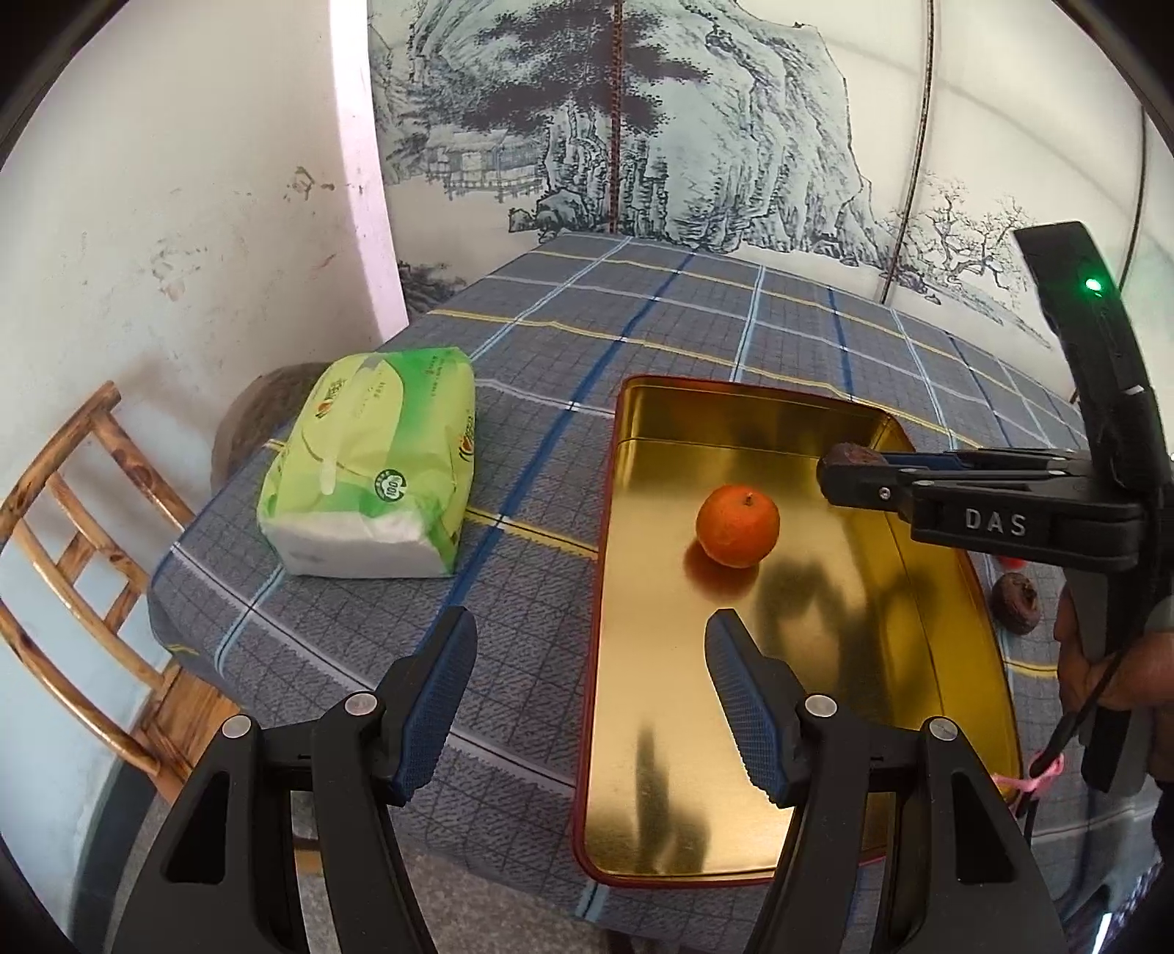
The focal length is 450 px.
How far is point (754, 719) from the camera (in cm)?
7.7
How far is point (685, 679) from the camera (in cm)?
17.8
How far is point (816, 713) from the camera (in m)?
0.069
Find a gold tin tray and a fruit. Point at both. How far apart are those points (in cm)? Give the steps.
Gold tin tray: pixel (882, 624), depth ≈ 19.1 cm
Fruit: pixel (735, 518), depth ≈ 19.8 cm
Gap across the image ≈ 10.2 cm
Depth gap = 19.8 - 19.1 = 0.7 cm
Distance = √(gap across the image² + depth gap²) = √(10.2² + 0.7²) = 10.2 cm
